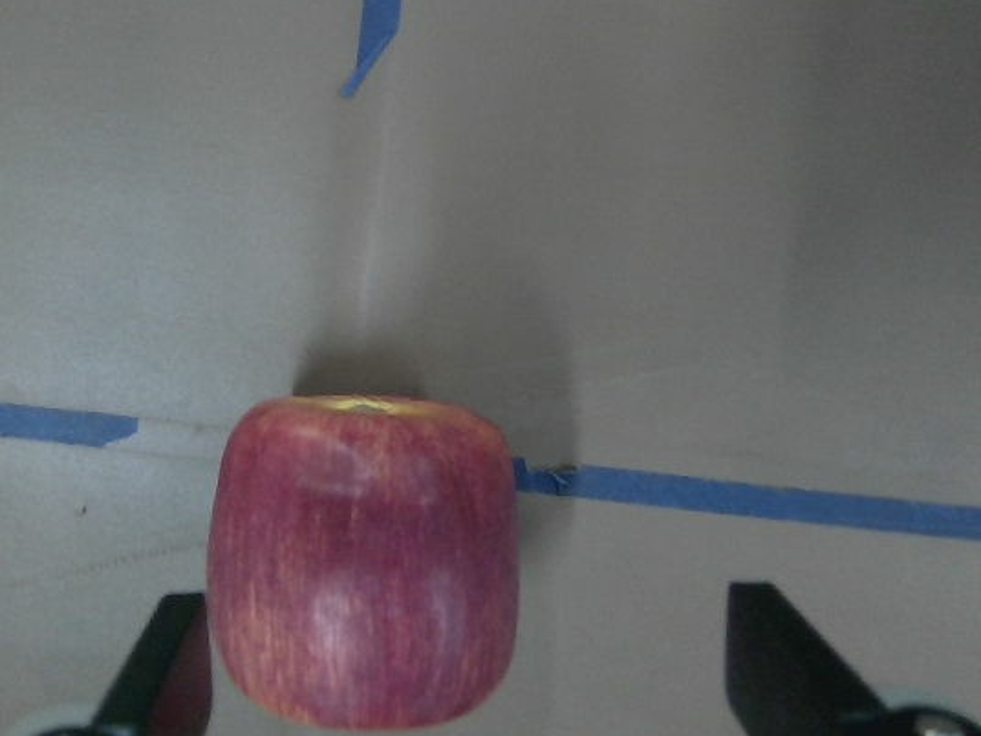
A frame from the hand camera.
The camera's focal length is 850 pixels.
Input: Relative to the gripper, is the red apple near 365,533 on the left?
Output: Yes
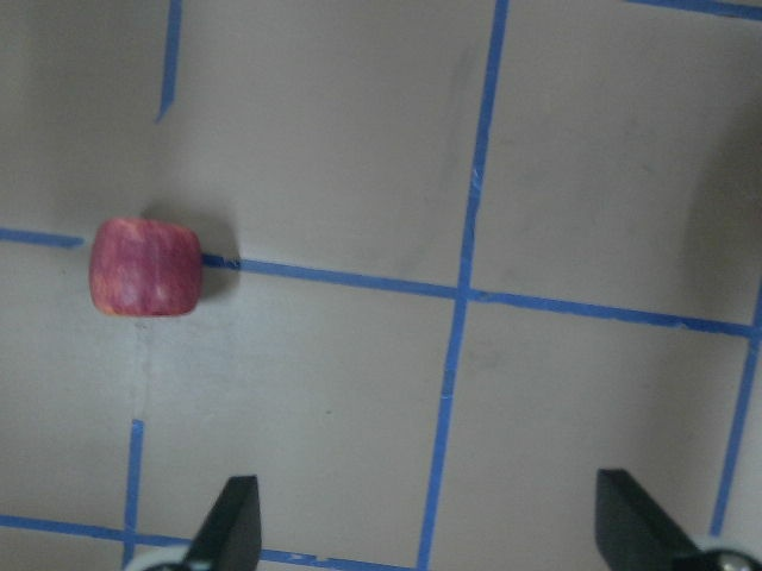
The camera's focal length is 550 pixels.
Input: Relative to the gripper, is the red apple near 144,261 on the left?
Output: Yes
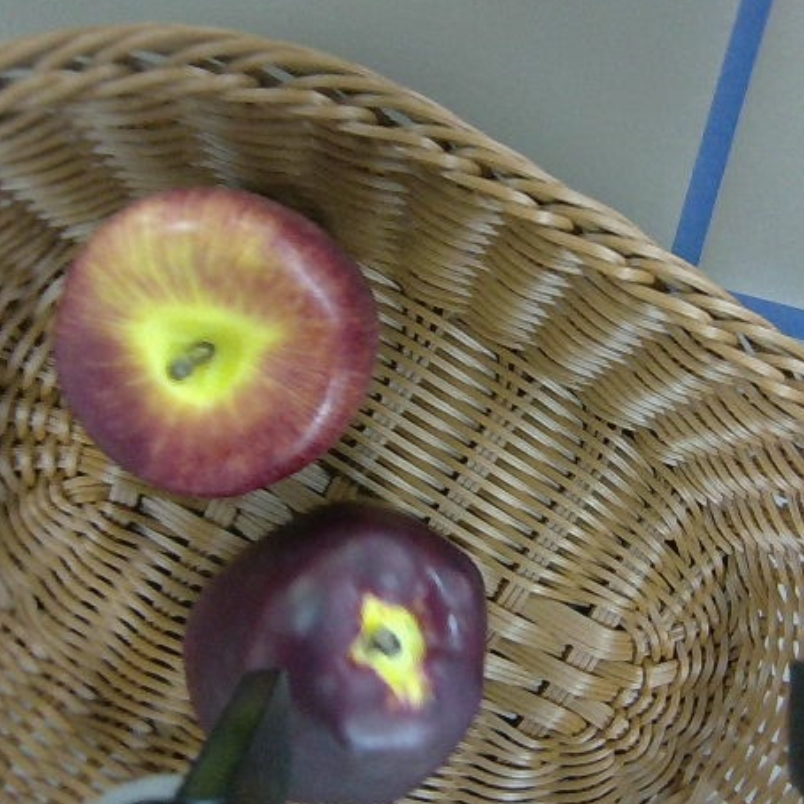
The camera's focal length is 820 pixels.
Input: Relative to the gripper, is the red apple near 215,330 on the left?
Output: Yes
